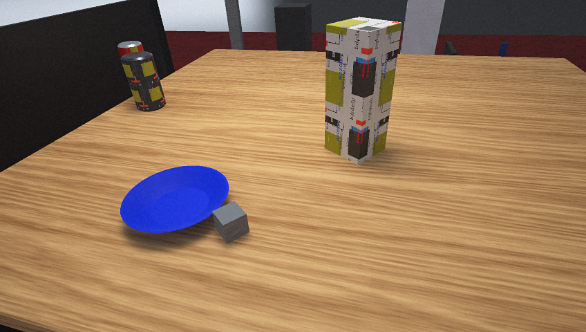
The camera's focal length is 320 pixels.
What is the depth value of the block at column 231, row 221? [centimetres]
It's roughly 38.4 centimeters from the lens.
Give me the direct distance from the plate at column 174, row 198 to the can at column 144, row 80. [centimetres]
Roughly 36.7 centimeters in a straight line.
I need the actual distance from the box at column 359, row 85 to the block at column 231, row 221, not the on-screen one. [centimetres]
approx 26.0 centimeters
Determine whether the plate at column 174, row 198 is located at a distance greater than 28 centimeters from the camera.
yes
Point column 112, row 45 to point column 183, row 198, how far? [centimetres]
It comes to 87.8 centimeters.
Which is nearest the camera out of the box at column 359, row 85 and the can at column 144, row 80?
Closer: the box
Is point column 374, row 135 in front of point column 235, row 59, as seen from the camera?
yes
What's the range from the camera to point column 370, row 120? [centimetres]
Somewhere near 49.5 centimeters.
